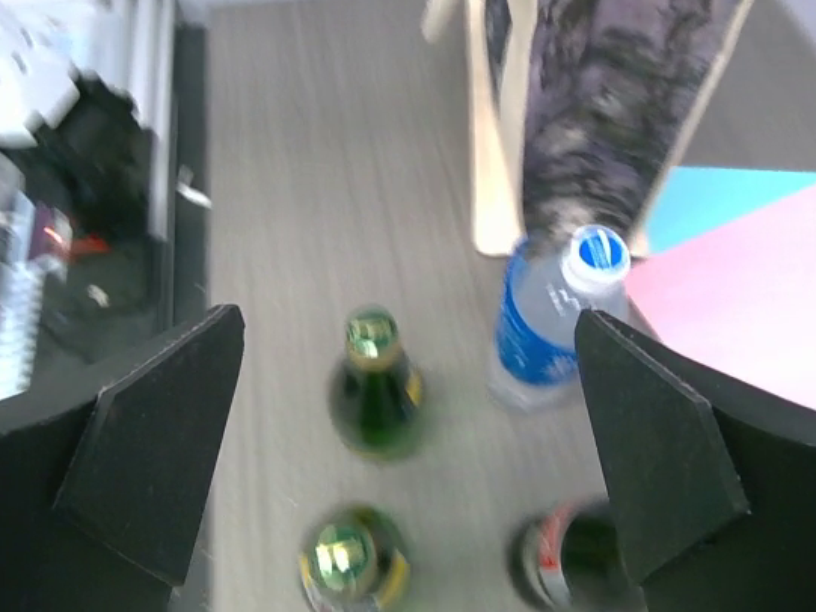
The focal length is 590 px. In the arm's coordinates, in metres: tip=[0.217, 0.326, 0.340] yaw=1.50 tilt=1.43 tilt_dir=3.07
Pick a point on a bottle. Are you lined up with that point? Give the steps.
Bottle: at (531, 374)
Where the gripper would land if lowered vertically: (390, 509)
Error right in the picture ~ 0.085 m
Error up in the picture ~ 0.064 m
Picture right, in the arm's axes = (cos(yaw), sin(yaw)) = (cos(1.50), sin(1.50)) = (0.071, 0.997)
Picture up, in the arm's axes = (-sin(yaw), cos(yaw)) = (-0.997, 0.071)
Move = error right * picture right + error up * picture up = 0.085 * (0.071, 0.997) + 0.064 * (-0.997, 0.071) = (-0.058, 0.089) m
New position = tip + move = (0.217, 0.326) + (-0.058, 0.089) = (0.159, 0.415) m
Distance to move = sqrt((-0.058)**2 + 0.089**2) = 0.106 m
Lined up (within 0.02 m)? 0.106 >= 0.02, so no
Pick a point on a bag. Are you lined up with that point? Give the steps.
Bag: at (616, 2)
Where the gripper would land if lowered vertically: (390, 509)
Error right in the picture ~ 0.121 m
Error up in the picture ~ 0.243 m
Picture right, in the arm's axes = (cos(yaw), sin(yaw)) = (cos(1.50), sin(1.50)) = (0.071, 0.997)
Picture up, in the arm's axes = (-sin(yaw), cos(yaw)) = (-0.997, 0.071)
Move = error right * picture right + error up * picture up = 0.121 * (0.071, 0.997) + 0.243 * (-0.997, 0.071) = (-0.234, 0.138) m
New position = tip + move = (0.217, 0.326) + (-0.234, 0.138) = (-0.017, 0.464) m
Distance to move = sqrt((-0.234)**2 + 0.138**2) = 0.272 m
Lined up (within 0.02 m)? 0.272 >= 0.02, so no
